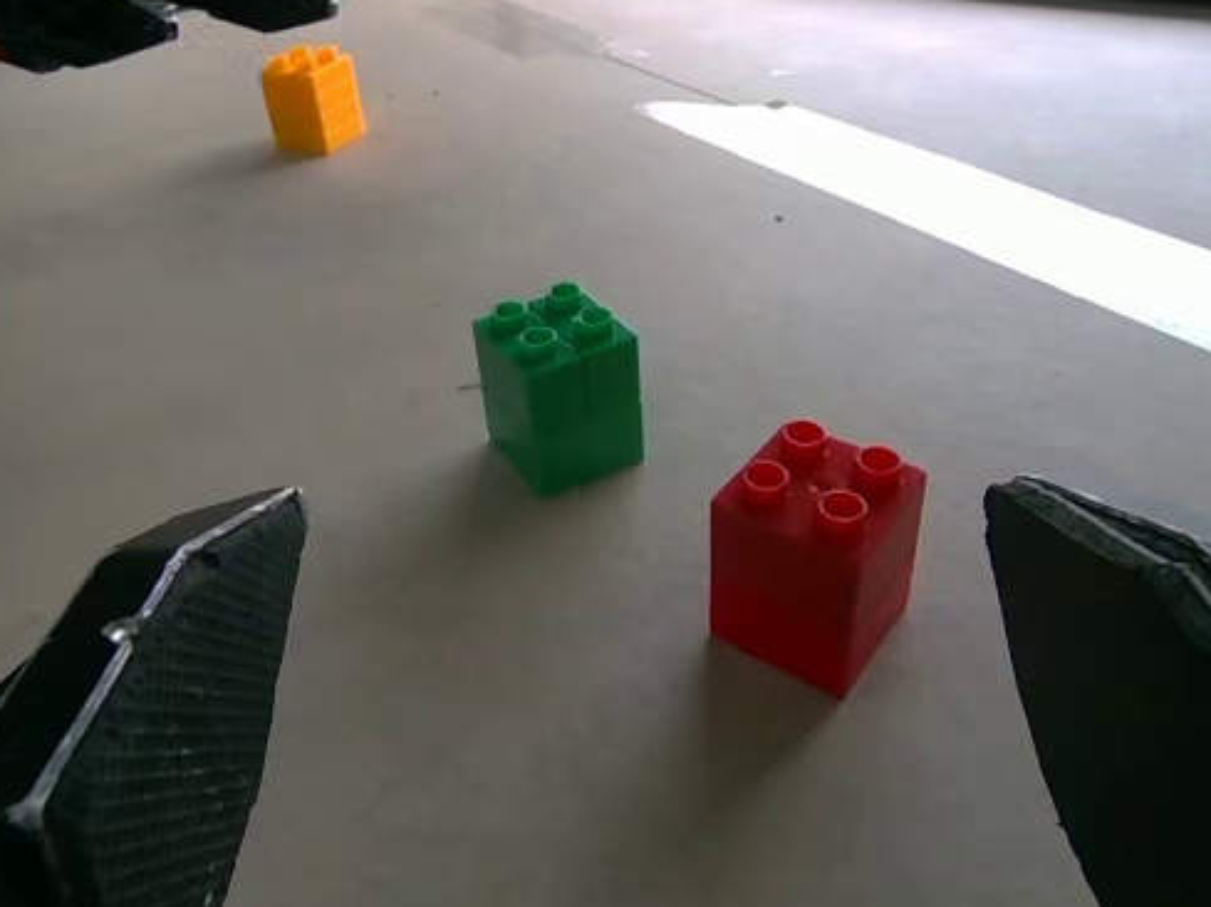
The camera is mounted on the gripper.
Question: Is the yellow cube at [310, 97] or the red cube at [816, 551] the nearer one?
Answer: The red cube

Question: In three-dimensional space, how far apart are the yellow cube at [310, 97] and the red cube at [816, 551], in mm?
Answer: 346 mm

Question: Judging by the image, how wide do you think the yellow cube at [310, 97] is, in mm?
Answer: 43 mm

